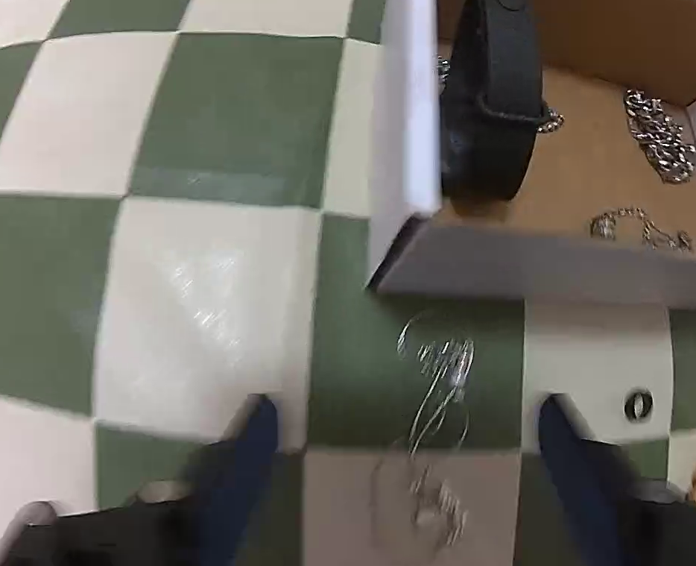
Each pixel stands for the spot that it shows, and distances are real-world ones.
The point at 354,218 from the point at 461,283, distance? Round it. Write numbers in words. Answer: five centimetres
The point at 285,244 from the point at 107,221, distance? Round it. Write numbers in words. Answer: seven centimetres
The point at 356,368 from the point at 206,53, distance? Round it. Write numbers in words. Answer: fourteen centimetres
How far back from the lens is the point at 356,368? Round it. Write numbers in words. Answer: fifteen centimetres
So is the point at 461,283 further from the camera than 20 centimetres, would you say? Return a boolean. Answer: false
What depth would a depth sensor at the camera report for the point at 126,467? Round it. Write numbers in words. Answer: thirteen centimetres
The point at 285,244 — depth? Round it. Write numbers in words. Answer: fifteen centimetres
